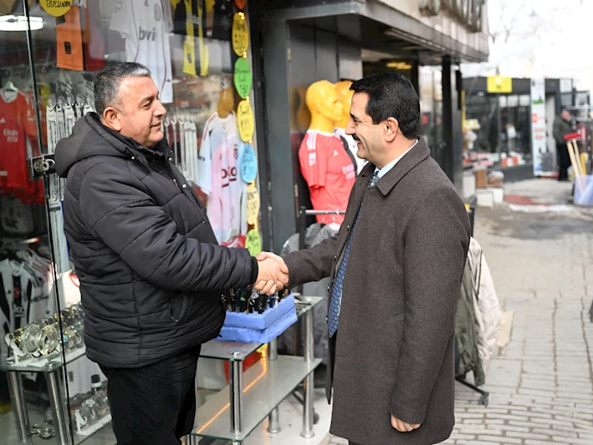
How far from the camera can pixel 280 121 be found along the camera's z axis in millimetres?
5268

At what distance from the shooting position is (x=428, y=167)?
2469 millimetres

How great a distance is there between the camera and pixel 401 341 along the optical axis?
2.42 meters

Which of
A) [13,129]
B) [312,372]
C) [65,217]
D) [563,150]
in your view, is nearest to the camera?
[65,217]

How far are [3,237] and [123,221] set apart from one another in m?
1.00

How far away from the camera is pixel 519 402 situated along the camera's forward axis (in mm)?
4907

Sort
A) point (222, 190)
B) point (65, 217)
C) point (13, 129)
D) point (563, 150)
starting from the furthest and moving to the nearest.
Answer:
point (563, 150) → point (222, 190) → point (13, 129) → point (65, 217)

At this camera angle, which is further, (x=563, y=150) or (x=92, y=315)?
(x=563, y=150)

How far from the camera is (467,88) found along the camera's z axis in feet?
65.0

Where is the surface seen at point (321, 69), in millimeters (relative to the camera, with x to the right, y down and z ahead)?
(224, -1374, 6015)

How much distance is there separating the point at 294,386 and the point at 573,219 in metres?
10.9

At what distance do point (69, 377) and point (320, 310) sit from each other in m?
1.84

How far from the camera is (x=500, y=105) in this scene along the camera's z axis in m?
21.0

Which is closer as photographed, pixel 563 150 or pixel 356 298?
pixel 356 298

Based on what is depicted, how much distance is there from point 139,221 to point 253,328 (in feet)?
4.04

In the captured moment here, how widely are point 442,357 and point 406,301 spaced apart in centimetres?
24

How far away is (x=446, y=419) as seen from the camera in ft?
8.33

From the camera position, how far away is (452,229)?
232cm

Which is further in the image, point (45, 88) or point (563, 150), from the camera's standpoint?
point (563, 150)

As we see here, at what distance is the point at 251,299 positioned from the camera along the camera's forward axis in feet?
11.3

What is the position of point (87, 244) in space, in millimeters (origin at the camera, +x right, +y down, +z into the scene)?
(-761, 81, 2434)

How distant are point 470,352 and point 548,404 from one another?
0.74 meters

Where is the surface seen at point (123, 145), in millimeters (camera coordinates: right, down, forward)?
(-622, -278, 2406)
